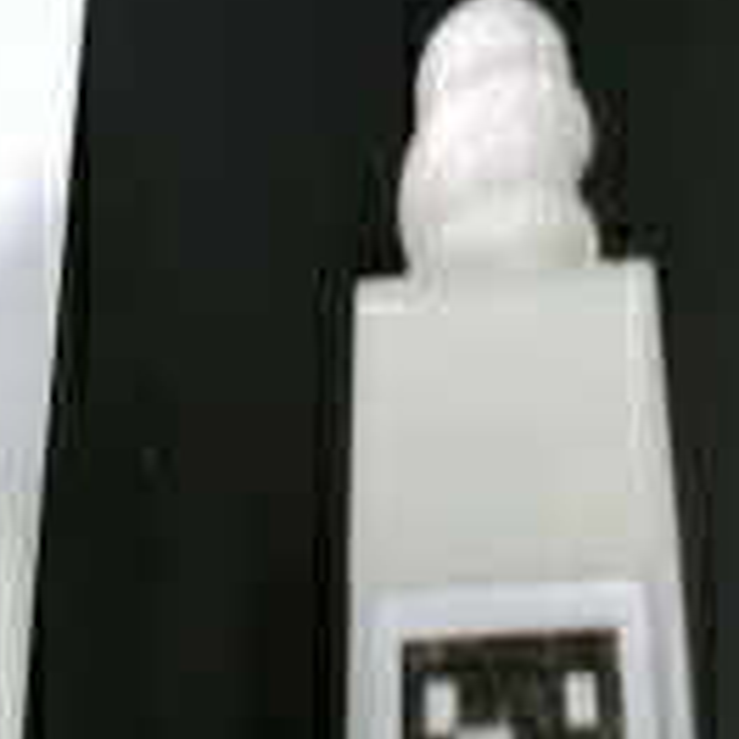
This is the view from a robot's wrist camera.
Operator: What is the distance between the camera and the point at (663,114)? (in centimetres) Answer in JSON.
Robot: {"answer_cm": 12.9}
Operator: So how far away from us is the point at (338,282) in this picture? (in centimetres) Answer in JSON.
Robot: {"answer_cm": 12.8}
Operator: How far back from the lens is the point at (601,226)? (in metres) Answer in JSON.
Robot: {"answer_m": 0.125}
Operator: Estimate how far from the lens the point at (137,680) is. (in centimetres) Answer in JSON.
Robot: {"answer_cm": 11.5}
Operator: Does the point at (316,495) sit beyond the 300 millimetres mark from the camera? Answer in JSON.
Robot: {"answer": false}
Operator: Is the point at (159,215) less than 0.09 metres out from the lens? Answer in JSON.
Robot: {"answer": false}
